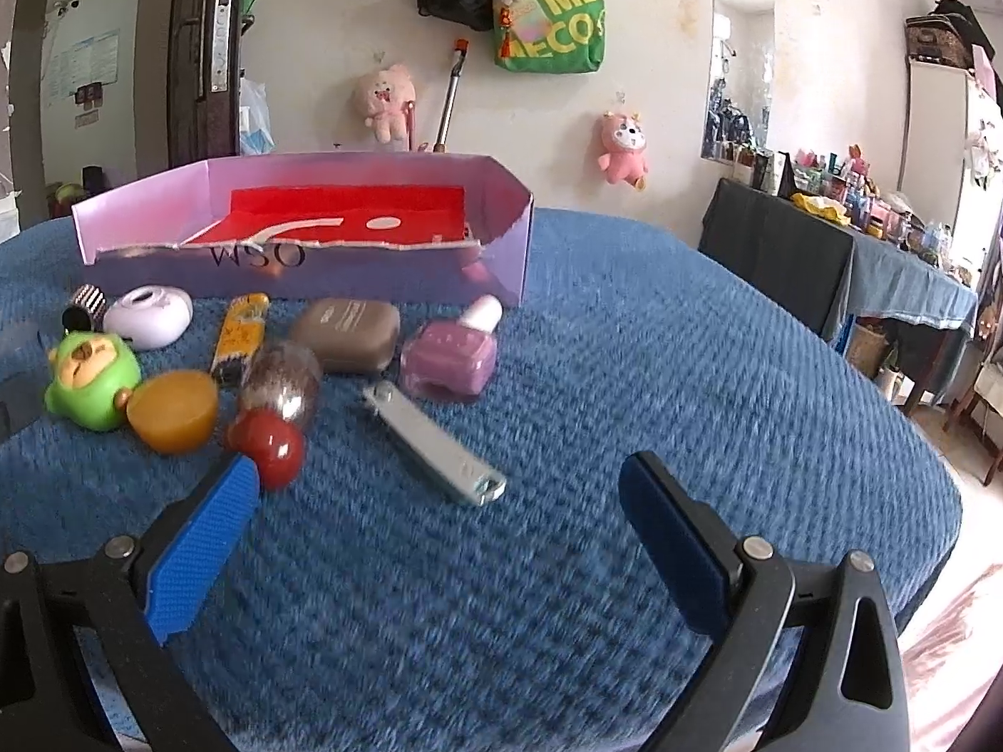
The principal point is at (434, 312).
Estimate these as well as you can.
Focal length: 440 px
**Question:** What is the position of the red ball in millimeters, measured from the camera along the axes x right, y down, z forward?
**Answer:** (-49, 35, 118)

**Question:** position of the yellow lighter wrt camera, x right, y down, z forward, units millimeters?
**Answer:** (-93, 2, 193)

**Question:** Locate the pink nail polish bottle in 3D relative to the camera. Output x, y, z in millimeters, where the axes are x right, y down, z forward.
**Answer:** (6, 12, 170)

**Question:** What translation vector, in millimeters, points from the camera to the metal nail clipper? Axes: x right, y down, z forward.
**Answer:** (-2, 37, 141)

